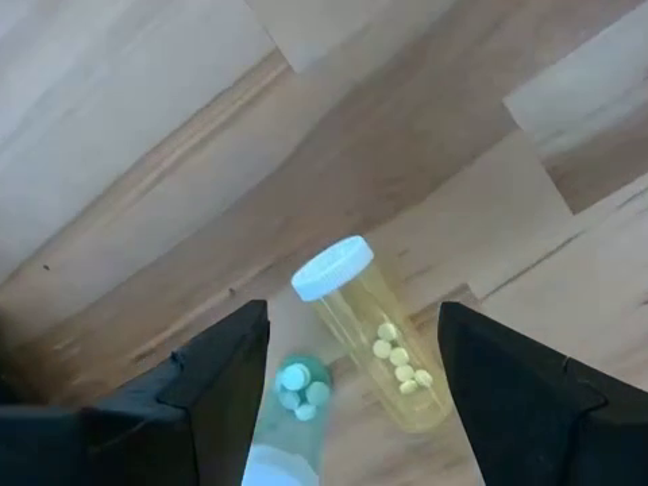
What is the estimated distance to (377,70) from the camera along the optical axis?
0.475 ft

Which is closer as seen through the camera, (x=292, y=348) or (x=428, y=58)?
(x=428, y=58)

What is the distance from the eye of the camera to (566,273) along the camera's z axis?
150mm

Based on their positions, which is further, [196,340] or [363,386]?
[363,386]

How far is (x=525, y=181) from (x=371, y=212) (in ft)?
0.171

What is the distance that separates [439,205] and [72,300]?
149 millimetres

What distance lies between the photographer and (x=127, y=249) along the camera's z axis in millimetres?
168

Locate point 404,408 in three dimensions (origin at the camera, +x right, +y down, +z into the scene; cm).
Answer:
(2.9, 6.1, 16.0)

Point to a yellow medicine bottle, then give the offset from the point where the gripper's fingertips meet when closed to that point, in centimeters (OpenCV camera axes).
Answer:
[380, 343], offset (1.0, 1.5, 4.4)

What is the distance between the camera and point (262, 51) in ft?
0.485

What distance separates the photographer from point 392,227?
0.154 meters

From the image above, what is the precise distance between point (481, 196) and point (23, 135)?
0.170 m

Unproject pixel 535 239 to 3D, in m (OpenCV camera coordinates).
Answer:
(0.072, -0.001, 0.149)

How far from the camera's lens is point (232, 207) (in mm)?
160

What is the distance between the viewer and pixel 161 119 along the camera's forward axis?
0.514ft

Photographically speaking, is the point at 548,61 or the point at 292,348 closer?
the point at 548,61

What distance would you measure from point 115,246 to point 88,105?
53mm

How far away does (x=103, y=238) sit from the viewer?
0.169 m
